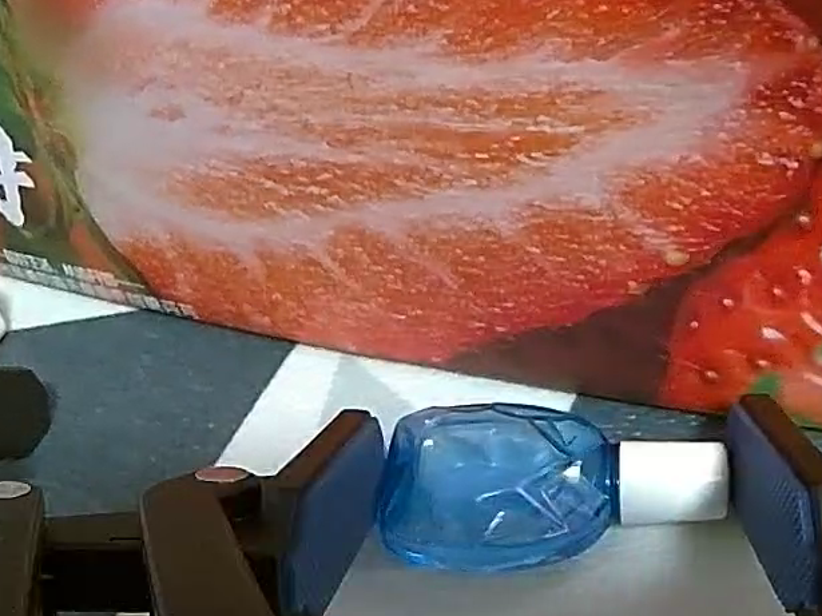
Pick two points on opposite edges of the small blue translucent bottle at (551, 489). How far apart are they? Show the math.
Actual size: about 2.2 cm
Opposite edges: (551, 410), (551, 561)
Size in pixels = 561 - 410 = 151 px
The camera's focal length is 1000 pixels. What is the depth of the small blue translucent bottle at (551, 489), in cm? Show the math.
Depth = focal length * actual size / size in pixels = 1000 * 2.2 / 151 = 14.6 cm
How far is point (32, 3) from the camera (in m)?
0.171
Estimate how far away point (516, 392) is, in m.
0.185
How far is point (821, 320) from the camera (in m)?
0.152
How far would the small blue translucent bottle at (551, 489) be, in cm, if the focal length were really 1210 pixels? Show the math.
Depth = focal length * actual size / size in pixels = 1210 * 2.2 / 151 = 17.6 cm
